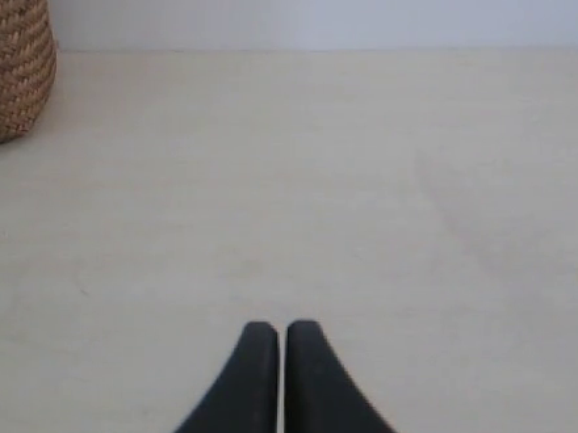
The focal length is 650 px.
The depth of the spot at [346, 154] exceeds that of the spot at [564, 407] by 178mm.
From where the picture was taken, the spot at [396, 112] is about 549mm away.
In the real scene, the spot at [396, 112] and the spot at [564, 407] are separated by 297mm, point to point.
